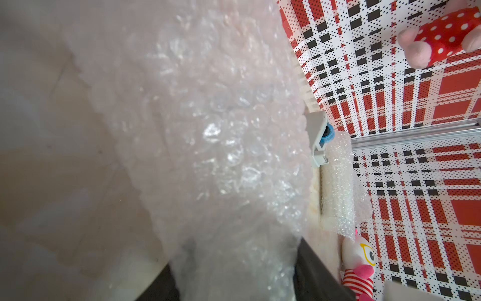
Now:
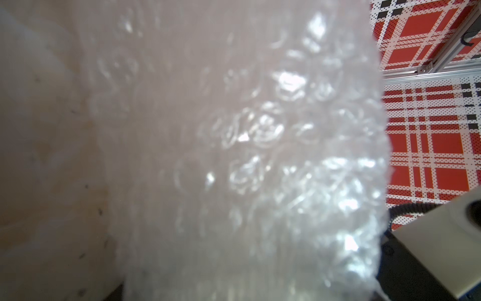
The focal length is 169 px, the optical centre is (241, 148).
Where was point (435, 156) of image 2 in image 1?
out of view
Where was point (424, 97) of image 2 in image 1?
out of view
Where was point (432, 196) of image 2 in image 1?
out of view
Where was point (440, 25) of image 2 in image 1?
out of view
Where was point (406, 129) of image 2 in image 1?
out of view
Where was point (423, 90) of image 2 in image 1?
out of view
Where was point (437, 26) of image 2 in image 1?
out of view
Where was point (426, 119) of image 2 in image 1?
out of view
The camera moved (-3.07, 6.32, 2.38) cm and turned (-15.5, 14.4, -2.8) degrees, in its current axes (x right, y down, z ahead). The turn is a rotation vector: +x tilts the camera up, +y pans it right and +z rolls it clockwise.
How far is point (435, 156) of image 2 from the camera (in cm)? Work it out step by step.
Match in image 1: out of view, so can't triangulate
Depth by eye ~ 54.3 cm
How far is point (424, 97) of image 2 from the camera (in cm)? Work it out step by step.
Match in image 1: out of view, so can't triangulate
Depth by eye ~ 58.7 cm
